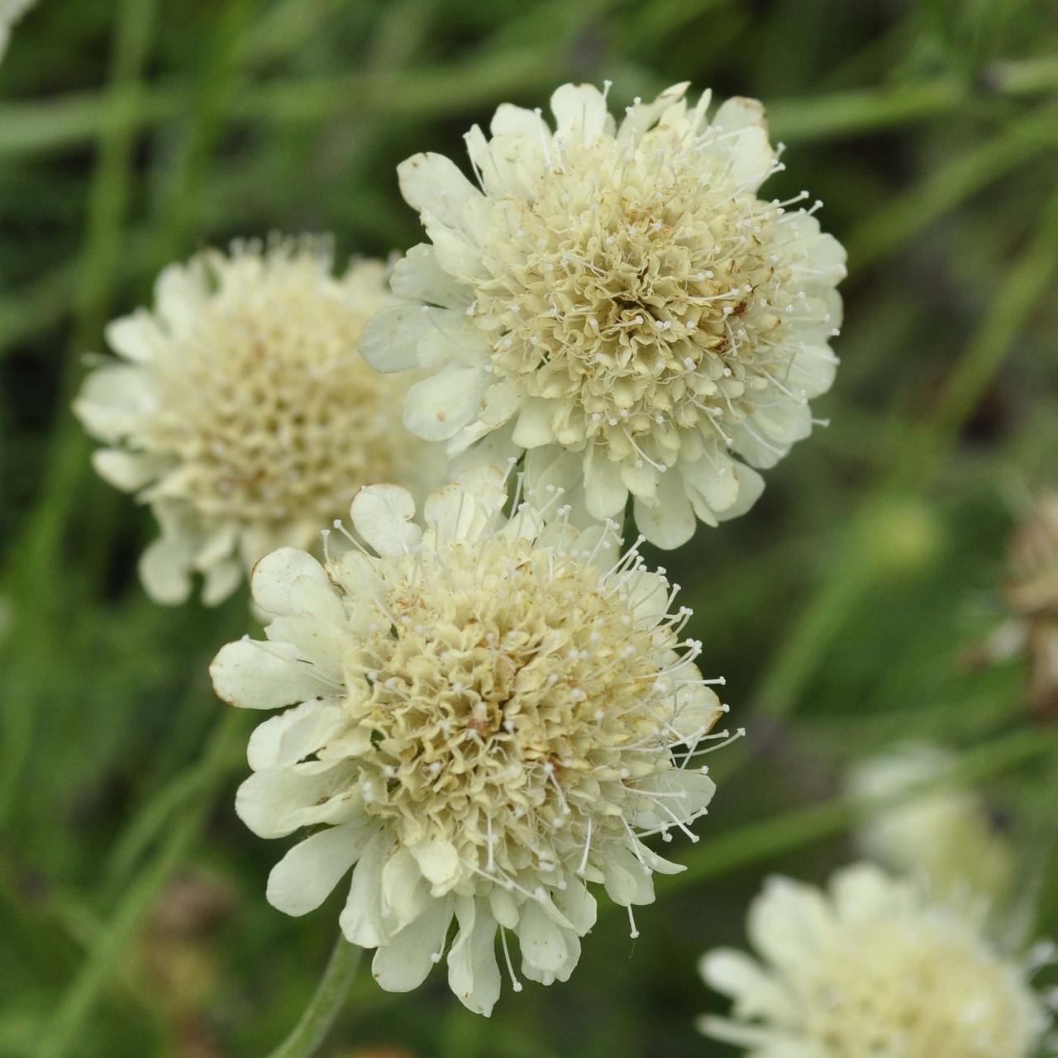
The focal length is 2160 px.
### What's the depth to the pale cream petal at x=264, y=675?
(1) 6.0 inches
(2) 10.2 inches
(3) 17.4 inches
(1) 6.0 inches

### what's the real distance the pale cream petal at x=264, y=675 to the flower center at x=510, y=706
0.7 inches

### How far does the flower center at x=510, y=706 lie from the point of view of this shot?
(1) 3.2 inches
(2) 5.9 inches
(2) 5.9 inches

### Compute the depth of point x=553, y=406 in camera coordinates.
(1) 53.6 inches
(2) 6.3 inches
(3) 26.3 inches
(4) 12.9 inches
(2) 6.3 inches

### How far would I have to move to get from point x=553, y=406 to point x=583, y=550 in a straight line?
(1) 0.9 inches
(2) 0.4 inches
(2) 0.4 inches

